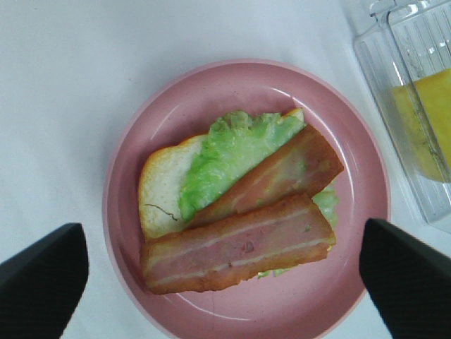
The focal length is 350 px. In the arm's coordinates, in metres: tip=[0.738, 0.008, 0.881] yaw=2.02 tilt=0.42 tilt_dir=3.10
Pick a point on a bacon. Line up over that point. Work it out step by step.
Bacon: pixel (287, 233)
Spot straight below the gripper: (184, 200)
Error right in the picture ≈ 0.071 m
Error up in the picture ≈ -0.023 m
Picture right, in the arm's axes = (cos(yaw), sin(yaw)) = (cos(2.02), sin(2.02)) = (-0.434, 0.901)
Picture up, in the arm's axes = (-sin(yaw), cos(yaw)) = (-0.901, -0.434)
Move = error right × picture right + error up × picture up = 0.071 × (-0.434, 0.901) + (-0.023) × (-0.901, -0.434) = (-0.010, 0.074) m
New position = tip + move = (0.738, 0.008) + (-0.010, 0.074) = (0.728, 0.082) m
Length of the move = √((-0.010)² + 0.074²) = 0.075 m
Lined up before the move (within 0.02 m)? 0.075 ≥ 0.02, so no
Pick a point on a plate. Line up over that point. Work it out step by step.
Plate: pixel (298, 304)
Spot straight below the gripper: (184, 200)
Error right in the picture ≈ 0.090 m
Error up in the picture ≈ -0.082 m
Picture right, in the arm's axes = (cos(yaw), sin(yaw)) = (cos(2.02), sin(2.02)) = (-0.434, 0.901)
Picture up, in the arm's axes = (-sin(yaw), cos(yaw)) = (-0.901, -0.434)
Move = error right × picture right + error up × picture up = 0.090 × (-0.434, 0.901) + (-0.082) × (-0.901, -0.434) = (0.035, 0.117) m
New position = tip + move = (0.738, 0.008) + (0.035, 0.117) = (0.773, 0.125) m
Length of the move = √(0.035² + 0.117²) = 0.122 m
Lined up before the move (within 0.02 m)? 0.122 ≥ 0.02, so no
